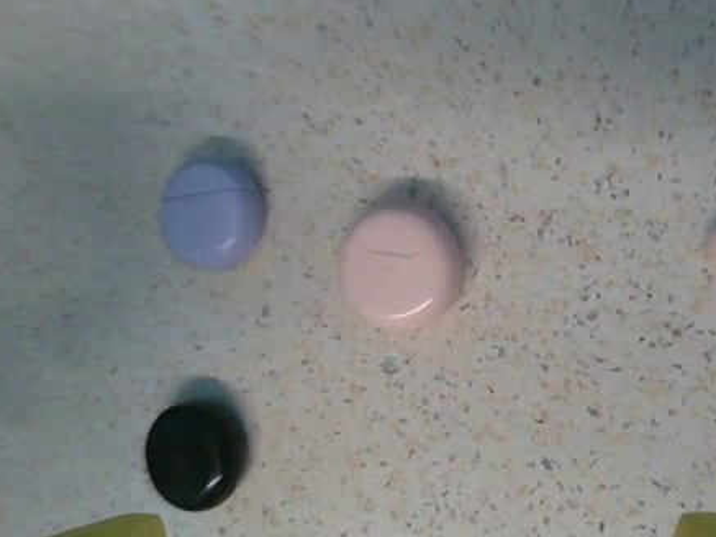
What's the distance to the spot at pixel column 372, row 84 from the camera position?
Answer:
10.7 inches or so.
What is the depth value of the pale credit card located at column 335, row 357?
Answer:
The camera can't see the pale credit card from here.
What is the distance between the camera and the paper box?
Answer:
I'd need a view that shows the paper box, and this one doesn't.
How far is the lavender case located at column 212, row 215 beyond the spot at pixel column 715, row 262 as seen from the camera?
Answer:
2.7 inches, approximately.
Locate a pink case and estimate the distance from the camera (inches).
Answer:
column 403, row 269, 9.4 inches
